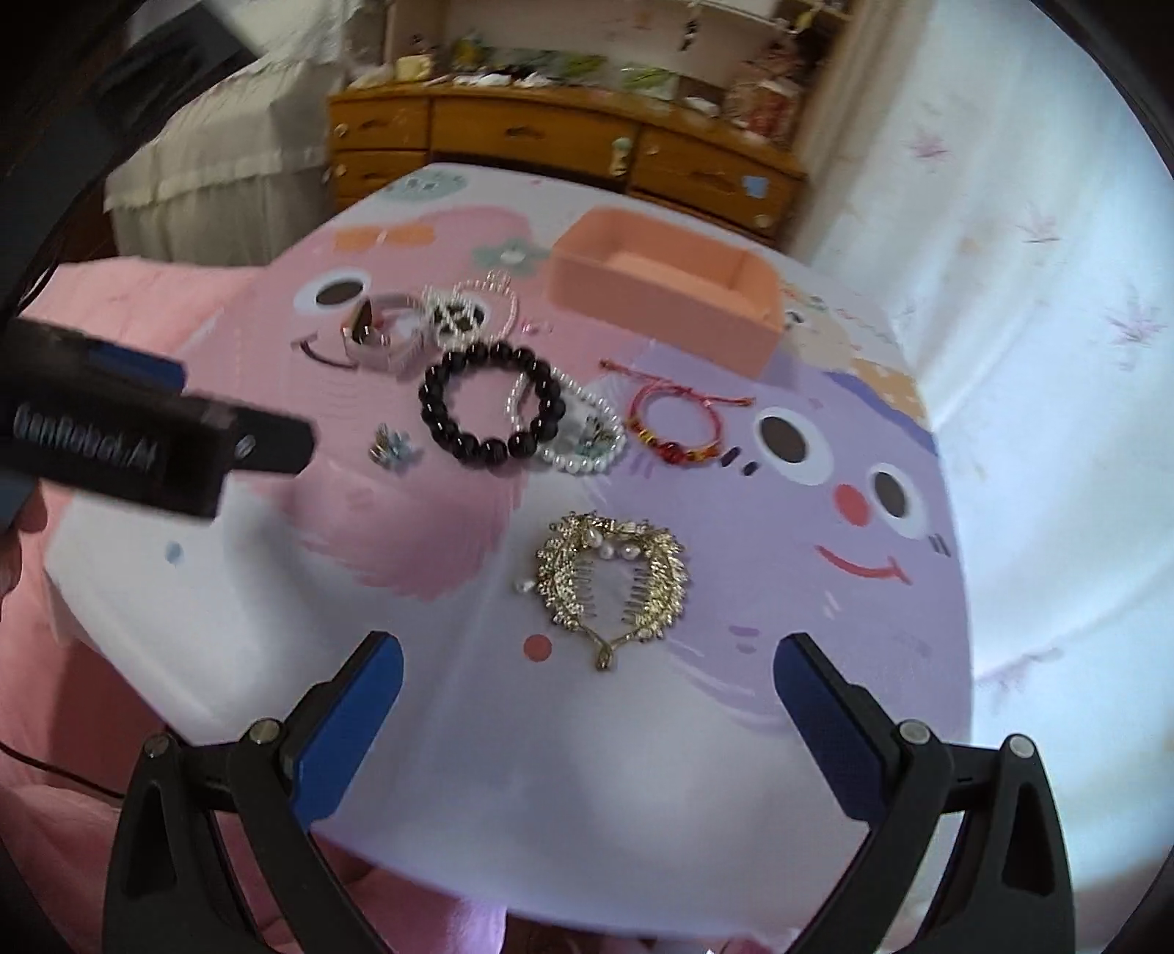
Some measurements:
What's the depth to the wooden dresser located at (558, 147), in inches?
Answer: 28.9 in
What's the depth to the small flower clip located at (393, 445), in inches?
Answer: 8.9 in
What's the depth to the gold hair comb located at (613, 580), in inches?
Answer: 8.4 in
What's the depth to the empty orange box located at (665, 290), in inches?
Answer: 10.9 in
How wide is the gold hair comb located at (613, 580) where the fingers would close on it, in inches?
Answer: 2.9 in
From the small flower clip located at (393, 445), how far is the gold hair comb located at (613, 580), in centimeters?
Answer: 13.6 cm
